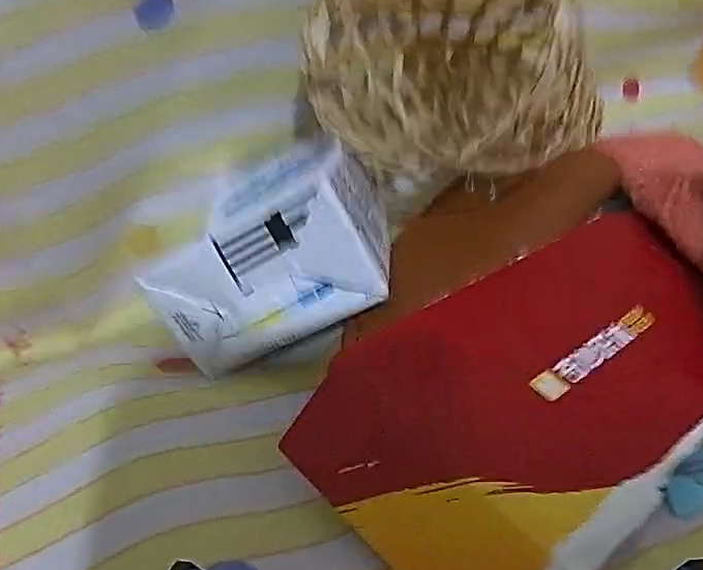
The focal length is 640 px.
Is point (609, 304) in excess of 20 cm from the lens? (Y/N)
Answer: N.
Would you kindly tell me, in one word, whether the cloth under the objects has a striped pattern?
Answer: Yes
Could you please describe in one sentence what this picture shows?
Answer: A white carton, a woven straw-like basket, a red and yellow package and a brown item lie together on a striped cloth.
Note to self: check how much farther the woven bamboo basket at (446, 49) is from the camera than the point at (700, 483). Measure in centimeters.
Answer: Approximately 5.1 cm.
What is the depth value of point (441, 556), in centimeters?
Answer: Approximately 11.9 cm.
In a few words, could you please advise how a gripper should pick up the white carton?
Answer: Grip opposite sides gently, without crushing.
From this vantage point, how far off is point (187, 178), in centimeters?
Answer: Approximately 26.0 cm.
